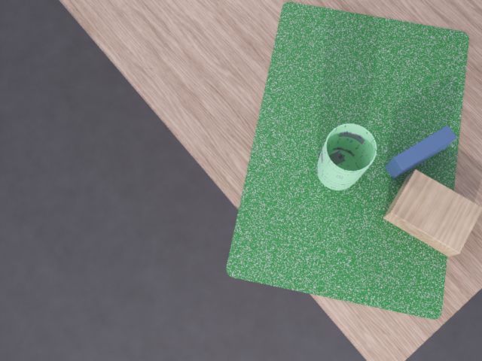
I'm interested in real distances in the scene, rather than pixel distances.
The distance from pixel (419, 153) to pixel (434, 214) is 98 millimeters.
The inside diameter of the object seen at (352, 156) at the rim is 70 millimeters.
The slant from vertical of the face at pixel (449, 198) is 90°.
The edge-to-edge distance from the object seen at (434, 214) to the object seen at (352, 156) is 66 millimeters.
